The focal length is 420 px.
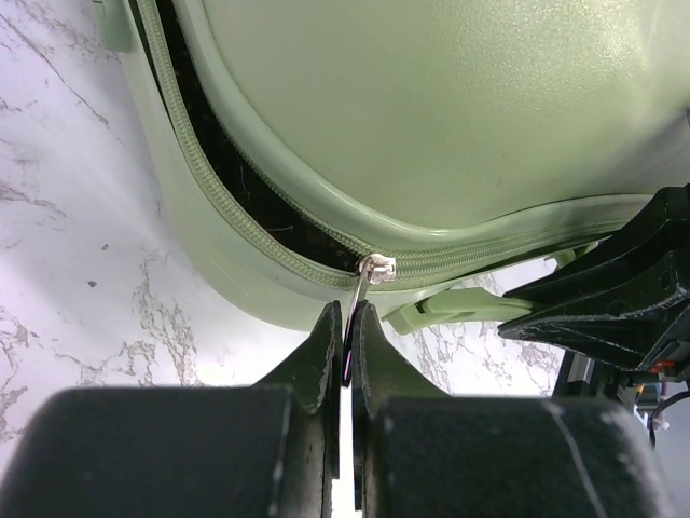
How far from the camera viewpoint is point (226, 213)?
0.140 meters

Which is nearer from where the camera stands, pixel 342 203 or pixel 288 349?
pixel 342 203

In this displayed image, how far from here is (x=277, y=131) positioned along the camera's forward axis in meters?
0.129

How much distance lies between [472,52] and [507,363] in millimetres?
352

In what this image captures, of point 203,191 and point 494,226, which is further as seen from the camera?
point 494,226

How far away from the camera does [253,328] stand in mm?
278

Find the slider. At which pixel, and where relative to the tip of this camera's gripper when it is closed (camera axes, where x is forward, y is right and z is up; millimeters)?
(376, 267), offset (2, 11, 16)

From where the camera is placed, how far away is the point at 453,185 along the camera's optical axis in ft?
0.472

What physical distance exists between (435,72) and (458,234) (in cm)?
6.4

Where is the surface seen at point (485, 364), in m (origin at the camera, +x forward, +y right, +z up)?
(0.391, 0.125, -0.096)

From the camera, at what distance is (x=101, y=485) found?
3.0cm

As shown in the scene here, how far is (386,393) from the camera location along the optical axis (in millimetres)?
75

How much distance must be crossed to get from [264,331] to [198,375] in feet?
0.163

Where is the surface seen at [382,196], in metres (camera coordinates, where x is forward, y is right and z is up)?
(0.144, 0.011, 0.022)

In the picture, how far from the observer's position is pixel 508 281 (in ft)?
1.472

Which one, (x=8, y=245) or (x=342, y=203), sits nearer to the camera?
(x=342, y=203)

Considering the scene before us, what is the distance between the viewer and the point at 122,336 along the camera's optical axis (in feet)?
0.769

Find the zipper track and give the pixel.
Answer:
(221, 196)
